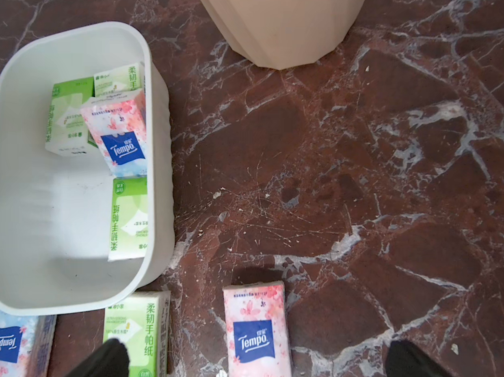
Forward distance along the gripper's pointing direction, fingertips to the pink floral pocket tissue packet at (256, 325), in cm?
9.5
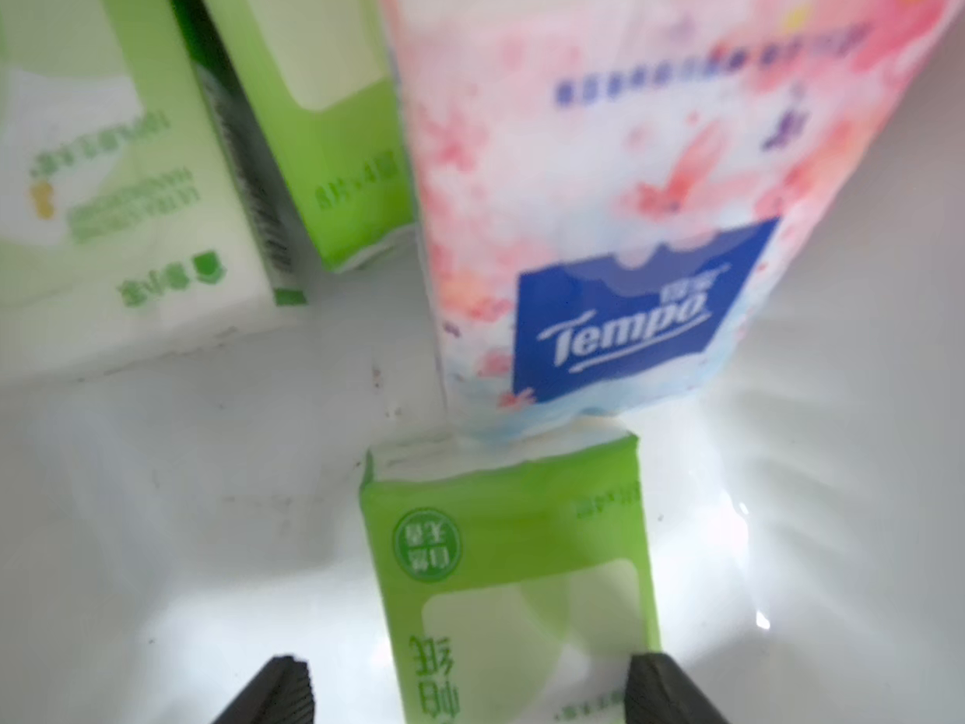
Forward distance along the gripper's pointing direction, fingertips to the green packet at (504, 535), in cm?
0.8
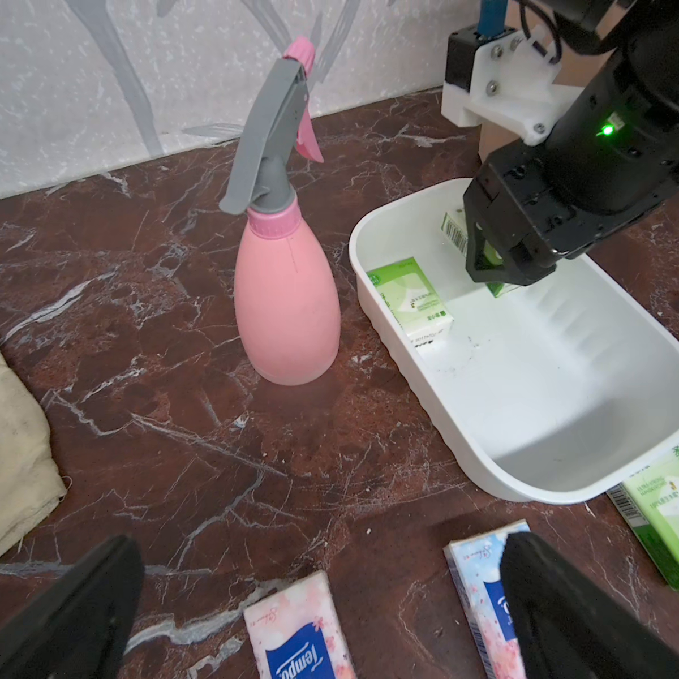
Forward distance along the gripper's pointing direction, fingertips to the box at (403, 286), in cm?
24.7
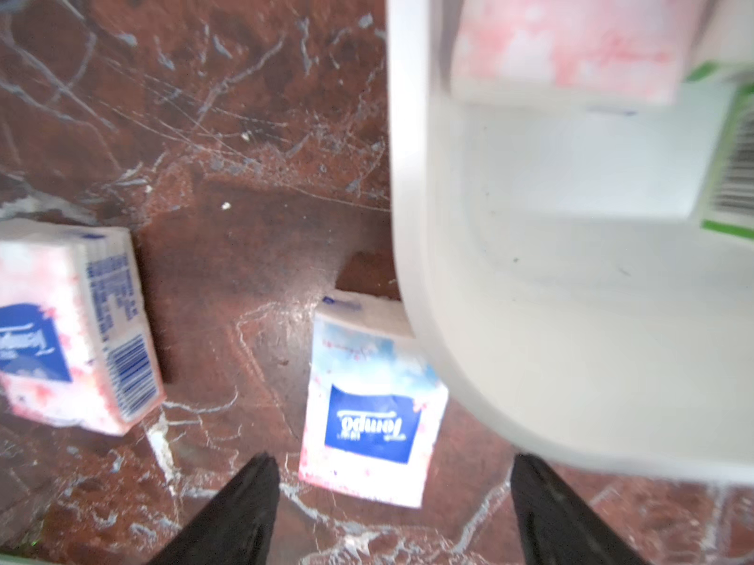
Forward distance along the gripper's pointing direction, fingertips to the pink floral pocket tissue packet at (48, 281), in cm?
3.0
